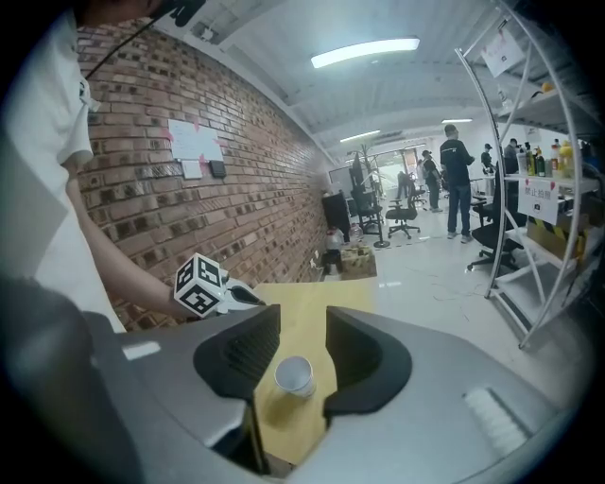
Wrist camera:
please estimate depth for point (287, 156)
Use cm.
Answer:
Somewhere near 152 centimeters.
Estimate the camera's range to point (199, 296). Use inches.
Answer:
It's about 8 inches away.
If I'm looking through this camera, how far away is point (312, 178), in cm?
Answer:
Its depth is about 229 centimeters.
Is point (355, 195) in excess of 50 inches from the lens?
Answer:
Yes
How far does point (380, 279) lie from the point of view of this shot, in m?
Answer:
Around 1.54 meters.
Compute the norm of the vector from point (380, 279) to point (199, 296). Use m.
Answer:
They're about 1.78 meters apart.
